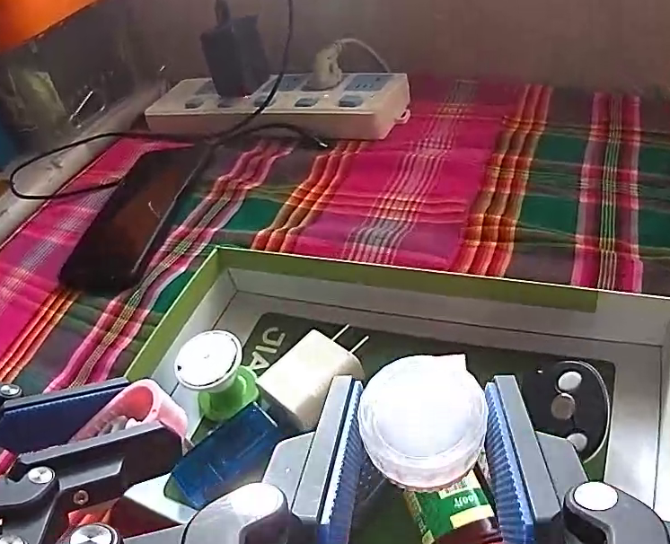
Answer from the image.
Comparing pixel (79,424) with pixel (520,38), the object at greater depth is pixel (520,38).
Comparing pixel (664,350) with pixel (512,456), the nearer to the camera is pixel (512,456).
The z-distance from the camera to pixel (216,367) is 24.5 centimetres.
